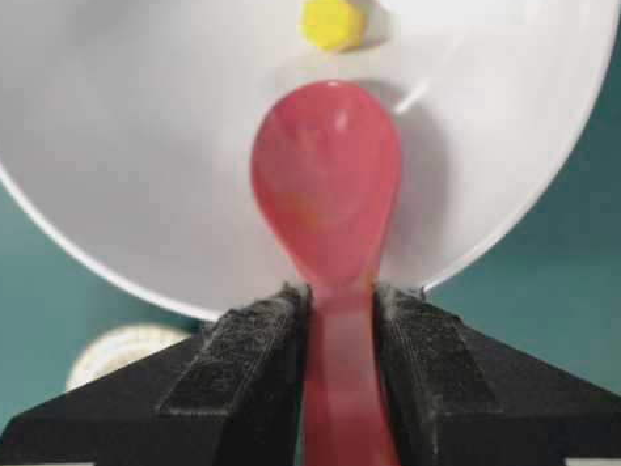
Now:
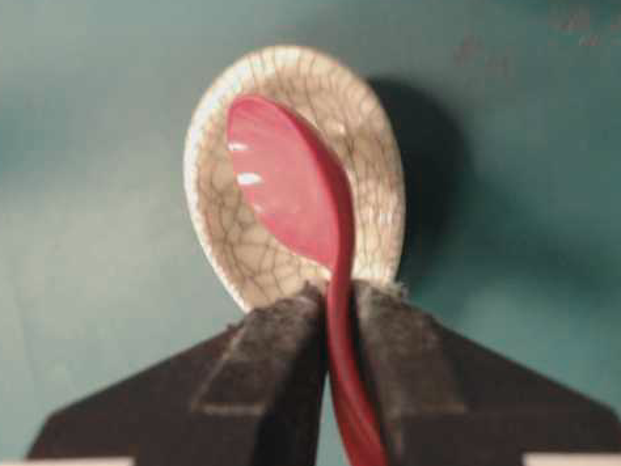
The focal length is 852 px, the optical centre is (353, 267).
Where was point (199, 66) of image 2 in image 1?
[63, 294]
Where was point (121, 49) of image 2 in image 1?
out of view
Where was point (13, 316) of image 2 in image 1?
out of view
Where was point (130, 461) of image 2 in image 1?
on the gripper
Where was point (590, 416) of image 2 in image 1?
on the gripper
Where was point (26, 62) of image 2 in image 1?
out of view
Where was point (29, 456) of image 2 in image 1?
on the gripper
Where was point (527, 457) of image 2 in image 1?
on the gripper
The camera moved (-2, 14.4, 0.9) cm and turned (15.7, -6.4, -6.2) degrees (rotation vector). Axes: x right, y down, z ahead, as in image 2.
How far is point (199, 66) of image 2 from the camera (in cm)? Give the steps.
Match in image 1: (63, 294)
Lens distortion: small
Without the rotation = (63, 294) rotated by (-15.7, 6.4, 6.2) degrees = (142, 503)
Parallax in y = 503 - 66 = 437 px
Pixels from centre = 503 - 267 = 236 px
Depth = (focal length × move down - pixels from centre × move ahead) / parallax = (852 × 14.4 - 236 × 0.9) / 437 = (12268.8 - 212.4) / 437 = 12056.4 / 437 = 27.6 cm
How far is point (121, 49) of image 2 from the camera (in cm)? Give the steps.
Match in image 1: out of view, so can't triangulate
Depth ≈ 28.5 cm
